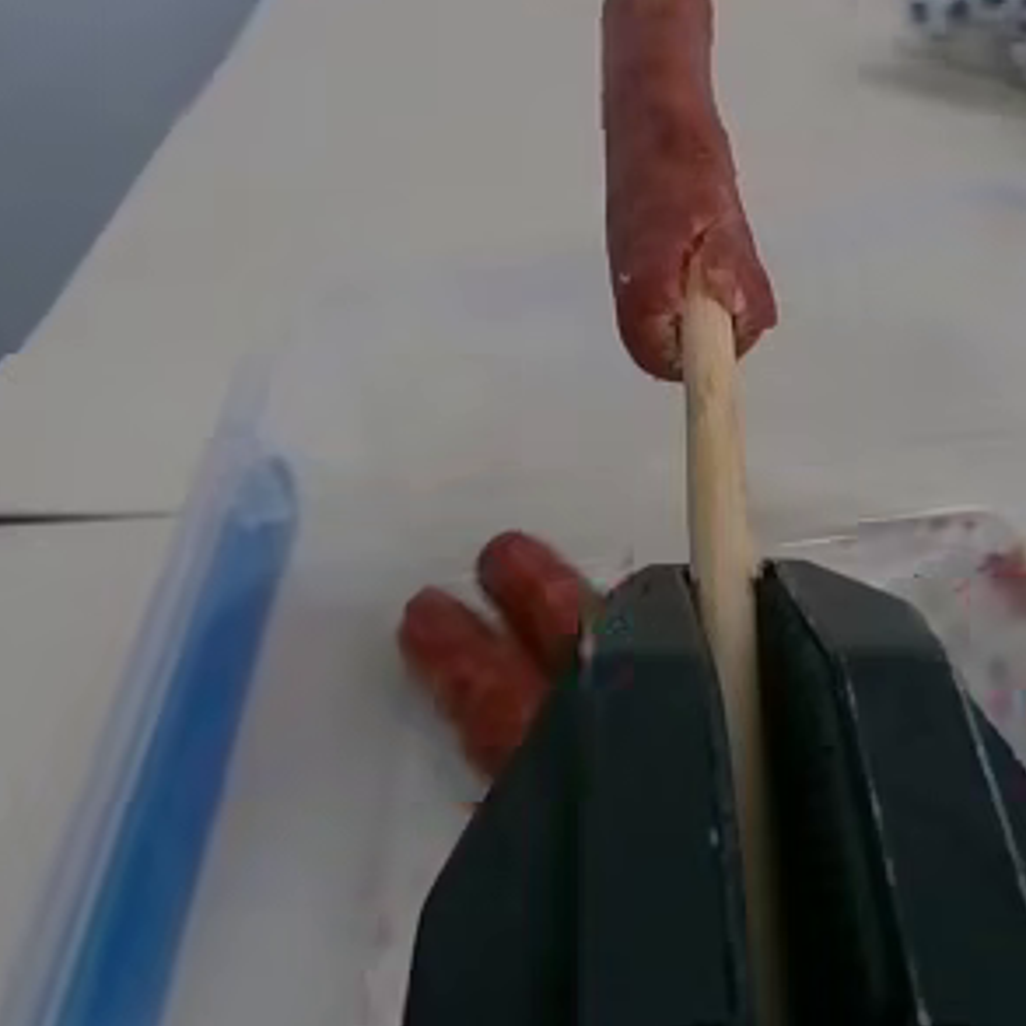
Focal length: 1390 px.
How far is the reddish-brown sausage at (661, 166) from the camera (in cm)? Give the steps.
Actual size ~ 1.3 cm
Endpoints: (607, 178), (731, 152)
Size in pixels = sqrt((731 - 607)**2 + (178 - 152)**2) = 127 px
Depth = focal length * actual size / size in pixels = 1390 * 1.3 / 127 = 14.2 cm
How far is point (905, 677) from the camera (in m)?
0.074
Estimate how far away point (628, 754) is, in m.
0.069
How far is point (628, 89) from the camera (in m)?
0.150
